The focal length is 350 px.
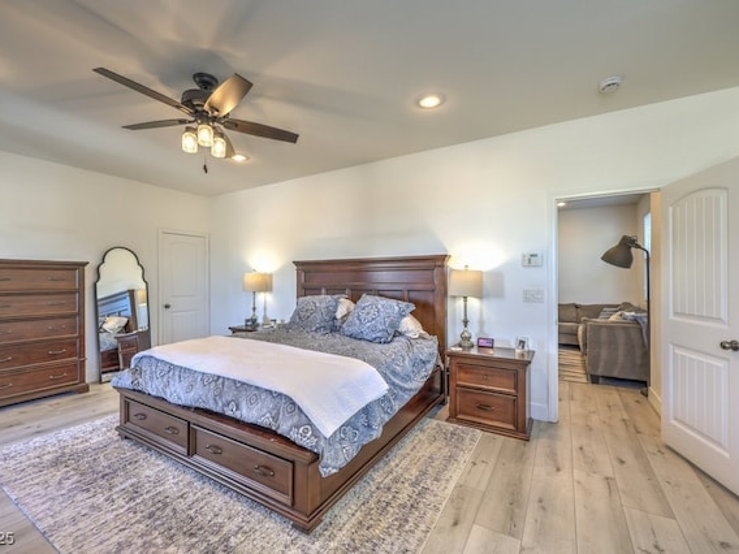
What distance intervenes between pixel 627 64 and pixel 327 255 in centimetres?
333

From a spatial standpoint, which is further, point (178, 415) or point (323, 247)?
point (323, 247)

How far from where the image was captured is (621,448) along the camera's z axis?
9.12 feet

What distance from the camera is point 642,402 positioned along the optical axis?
378 cm

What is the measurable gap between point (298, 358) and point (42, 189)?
3.94 m

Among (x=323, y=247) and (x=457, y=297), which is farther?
(x=323, y=247)

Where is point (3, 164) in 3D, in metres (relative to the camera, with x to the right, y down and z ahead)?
(-3.94, -1.21, 3.64)

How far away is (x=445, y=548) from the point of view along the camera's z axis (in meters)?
1.75

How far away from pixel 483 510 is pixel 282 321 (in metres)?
3.48

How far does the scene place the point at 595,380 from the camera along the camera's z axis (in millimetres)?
4468

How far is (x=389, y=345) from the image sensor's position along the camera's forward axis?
10.1ft

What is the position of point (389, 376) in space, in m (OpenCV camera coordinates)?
(0.14, 0.72, 2.55)

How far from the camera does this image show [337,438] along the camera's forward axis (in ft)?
6.38

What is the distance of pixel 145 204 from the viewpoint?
4.87m

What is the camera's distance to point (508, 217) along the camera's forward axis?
346cm

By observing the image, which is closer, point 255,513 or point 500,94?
point 255,513

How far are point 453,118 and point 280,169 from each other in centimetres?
228

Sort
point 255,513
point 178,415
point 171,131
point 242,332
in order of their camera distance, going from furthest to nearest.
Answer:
point 242,332 > point 171,131 > point 178,415 > point 255,513

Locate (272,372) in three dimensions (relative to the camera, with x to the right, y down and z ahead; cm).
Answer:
(-59, 58, 212)

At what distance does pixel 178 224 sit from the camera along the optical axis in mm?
5314

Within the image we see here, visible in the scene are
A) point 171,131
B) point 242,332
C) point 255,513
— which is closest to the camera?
point 255,513

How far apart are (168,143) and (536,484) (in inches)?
167

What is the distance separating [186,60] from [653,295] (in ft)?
15.5
